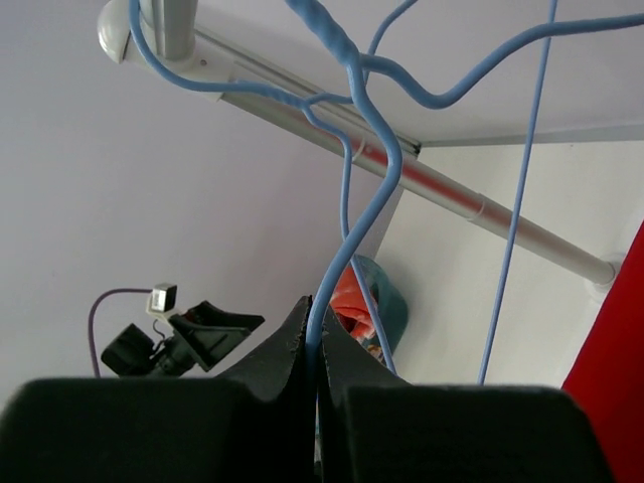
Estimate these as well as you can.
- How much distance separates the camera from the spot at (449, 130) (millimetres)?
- 786 millimeters
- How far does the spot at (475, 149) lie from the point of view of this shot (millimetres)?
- 741 millimeters
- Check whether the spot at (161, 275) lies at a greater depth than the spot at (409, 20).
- yep
